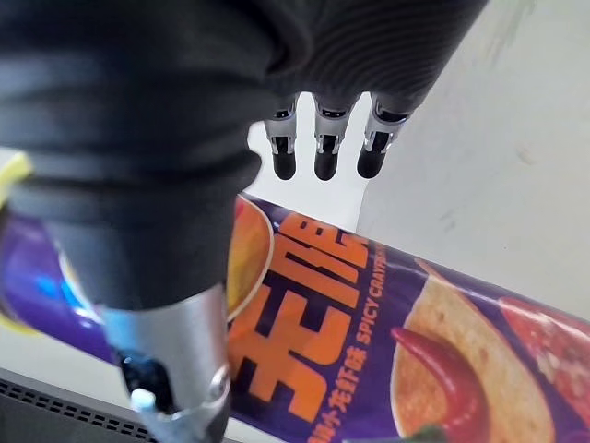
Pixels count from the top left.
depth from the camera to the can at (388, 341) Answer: roughly 81 mm
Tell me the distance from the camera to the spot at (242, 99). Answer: roughly 50 mm
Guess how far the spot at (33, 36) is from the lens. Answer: roughly 36 mm
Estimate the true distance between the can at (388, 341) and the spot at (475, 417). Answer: roughly 29 mm
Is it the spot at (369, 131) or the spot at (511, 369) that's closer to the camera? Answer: the spot at (511, 369)
